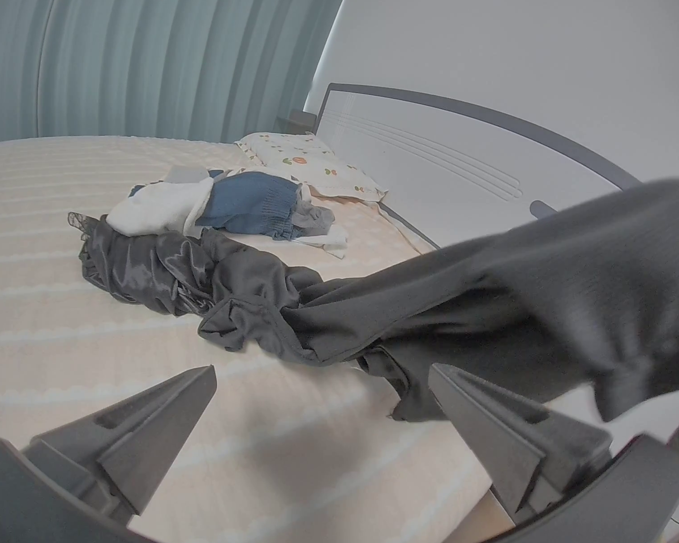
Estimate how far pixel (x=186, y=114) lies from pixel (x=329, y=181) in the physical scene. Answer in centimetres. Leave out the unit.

110.3

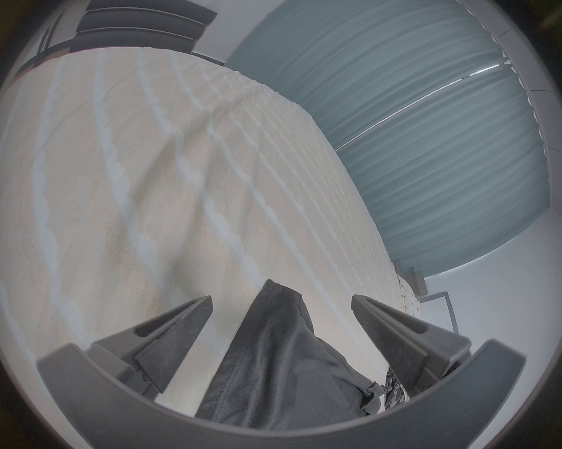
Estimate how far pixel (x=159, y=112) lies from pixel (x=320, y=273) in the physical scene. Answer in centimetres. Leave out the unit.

33.1

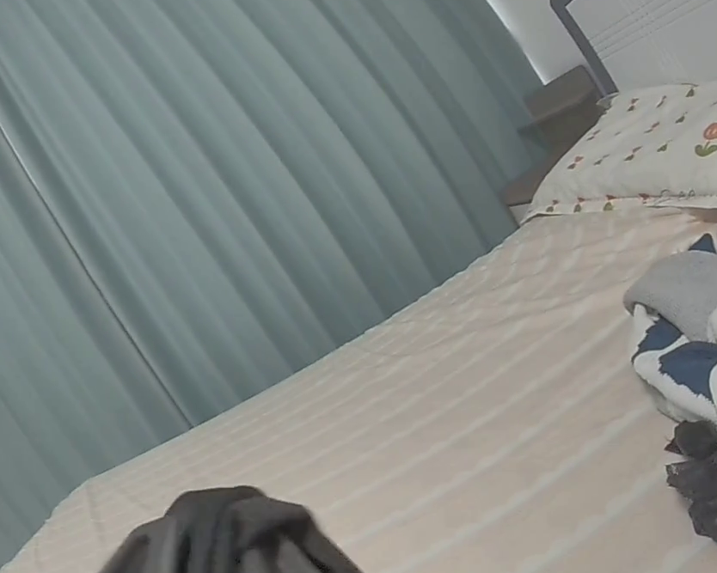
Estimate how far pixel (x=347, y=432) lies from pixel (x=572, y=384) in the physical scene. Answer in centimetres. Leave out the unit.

35.3

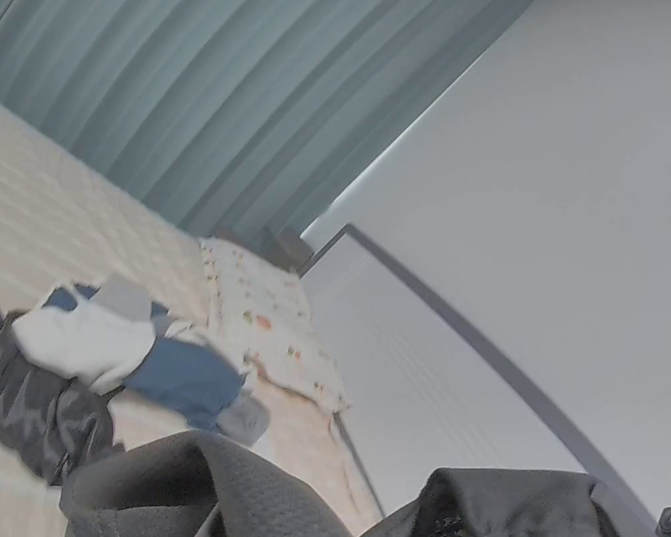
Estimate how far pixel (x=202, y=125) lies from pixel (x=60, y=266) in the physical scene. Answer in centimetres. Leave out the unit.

107.7

